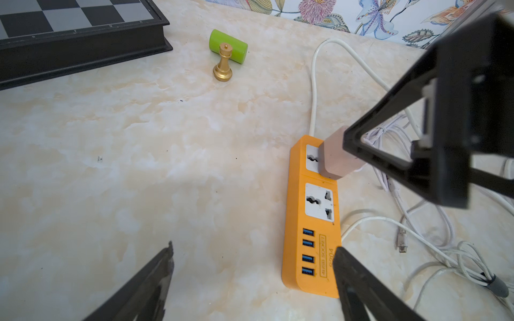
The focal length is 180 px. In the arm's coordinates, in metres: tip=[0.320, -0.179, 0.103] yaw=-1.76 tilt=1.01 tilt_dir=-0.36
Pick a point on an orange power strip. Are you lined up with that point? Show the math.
Orange power strip: at (313, 229)
Where the gripper would land if it went straight down: (229, 262)
Offset right in the picture ≈ 0.077 m
Offset up in the picture ≈ 0.026 m
Picture right, in the arm's axes = (cos(yaw), sin(yaw)) = (cos(-1.76), sin(-1.76)) = (-0.188, -0.982)
Picture up, in the arm's axes = (-sin(yaw), cos(yaw)) = (0.982, -0.188)
Move = offset right × picture right + offset up × picture up = 0.077 × (-0.188, -0.982) + 0.026 × (0.982, -0.188) = (0.011, -0.081) m
Goal = tip + move = (0.320, -0.179) + (0.011, -0.081) = (0.331, -0.260) m
Length of the move = √(0.011² + (-0.081)²) = 0.082 m
Lined up (within 0.02 m)? 0.082 ≥ 0.02, so no
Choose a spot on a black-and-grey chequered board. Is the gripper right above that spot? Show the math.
Black-and-grey chequered board: at (68, 19)
Where the gripper would land if it went straight down: (229, 262)
Offset right in the picture ≈ -0.207 m
Offset up in the picture ≈ 0.229 m
Picture right, in the arm's axes = (cos(yaw), sin(yaw)) = (cos(-1.76), sin(-1.76)) = (-0.188, -0.982)
Picture up, in the arm's axes = (-sin(yaw), cos(yaw)) = (0.982, -0.188)
Move = offset right × picture right + offset up × picture up = -0.207 × (-0.188, -0.982) + 0.229 × (0.982, -0.188) = (0.264, 0.160) m
Goal = tip + move = (0.320, -0.179) + (0.264, 0.160) = (0.584, -0.019) m
Length of the move = √(0.264² + 0.160²) = 0.309 m
Lined up (within 0.02 m)? 0.309 ≥ 0.02, so no
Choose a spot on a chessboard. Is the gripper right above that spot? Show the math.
Chessboard: at (59, 37)
Where the gripper would land if it went straight down: (229, 262)
Offset right in the picture ≈ -0.203 m
Offset up in the picture ≈ 0.199 m
Picture right, in the arm's axes = (cos(yaw), sin(yaw)) = (cos(-1.76), sin(-1.76)) = (-0.188, -0.982)
Picture up, in the arm's axes = (-sin(yaw), cos(yaw)) = (0.982, -0.188)
Move = offset right × picture right + offset up × picture up = -0.203 × (-0.188, -0.982) + 0.199 × (0.982, -0.188) = (0.234, 0.162) m
Goal = tip + move = (0.320, -0.179) + (0.234, 0.162) = (0.554, -0.017) m
Length of the move = √(0.234² + 0.162²) = 0.285 m
Lined up (within 0.02 m)? 0.285 ≥ 0.02, so no
